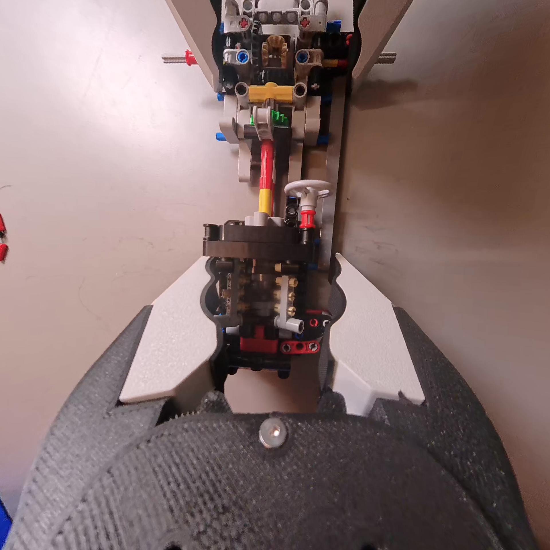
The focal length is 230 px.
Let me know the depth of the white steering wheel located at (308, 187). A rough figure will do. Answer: Roughly 0.11 metres.
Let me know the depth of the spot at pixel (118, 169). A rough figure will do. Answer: Roughly 0.17 metres.
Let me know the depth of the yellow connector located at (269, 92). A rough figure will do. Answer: Roughly 0.13 metres.
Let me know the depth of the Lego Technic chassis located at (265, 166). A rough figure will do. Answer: Roughly 0.13 metres.
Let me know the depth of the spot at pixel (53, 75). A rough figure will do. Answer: Roughly 0.18 metres.
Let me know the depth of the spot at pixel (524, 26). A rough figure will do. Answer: Roughly 0.13 metres.
